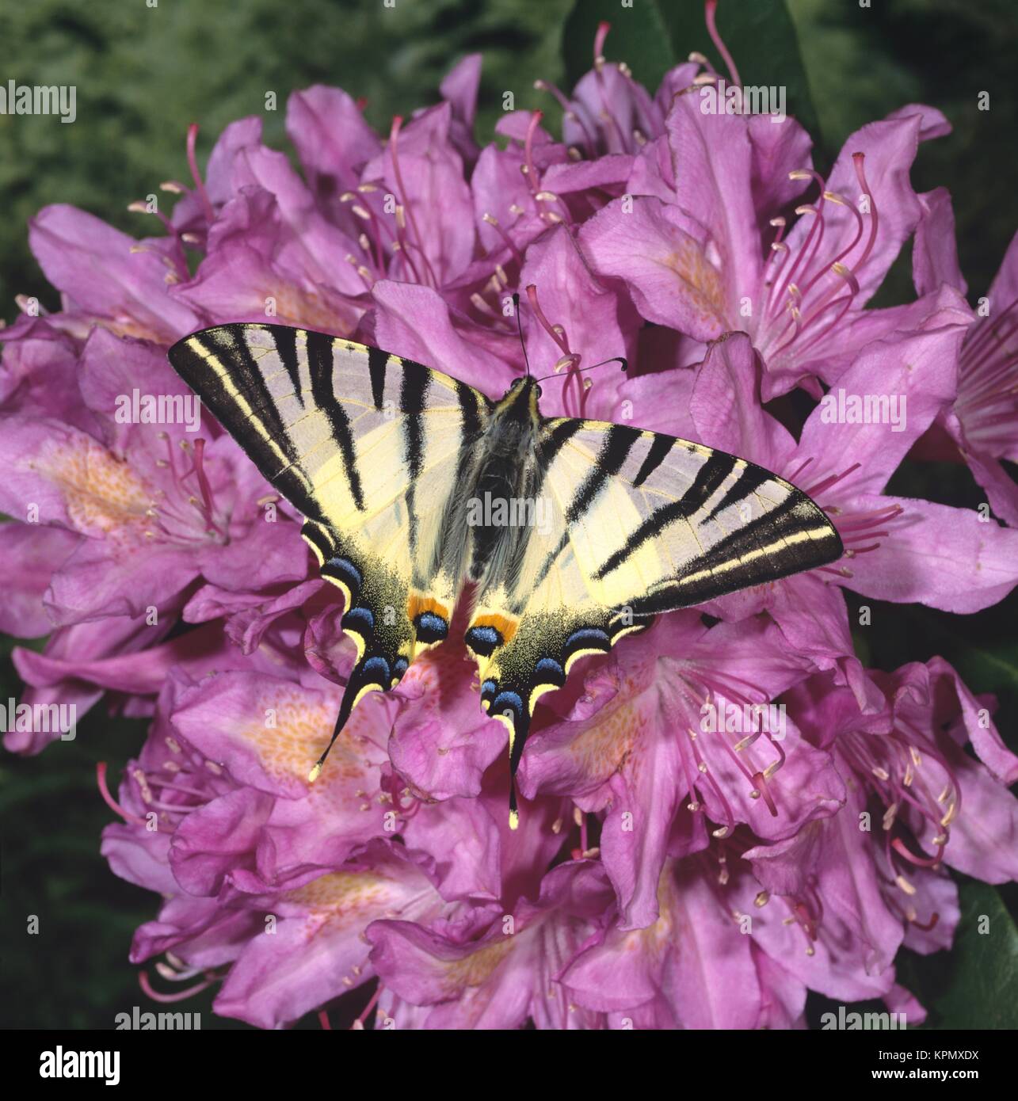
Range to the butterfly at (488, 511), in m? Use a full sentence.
The butterfly at (488, 511) lies at roughly 0.204 m from the camera.
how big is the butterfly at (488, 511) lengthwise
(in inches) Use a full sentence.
The span of the butterfly at (488, 511) along its longest direction is 2.8 in.
